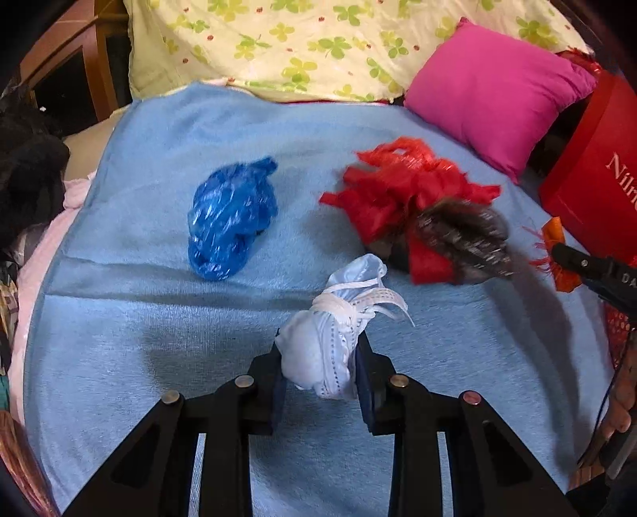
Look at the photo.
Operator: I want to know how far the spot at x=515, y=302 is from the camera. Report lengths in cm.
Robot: Somewhere near 16.7 centimeters.
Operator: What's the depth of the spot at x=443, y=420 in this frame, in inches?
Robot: Depth: 2.4 inches.
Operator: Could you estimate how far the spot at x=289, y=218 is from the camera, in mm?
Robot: I'd estimate 222 millimeters.
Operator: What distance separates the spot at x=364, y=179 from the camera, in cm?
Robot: Looks like 13.7 centimeters.
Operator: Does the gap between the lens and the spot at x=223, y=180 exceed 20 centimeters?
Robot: no
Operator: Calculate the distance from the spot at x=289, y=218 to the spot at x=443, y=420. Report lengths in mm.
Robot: Roughly 201 millimeters in a straight line.
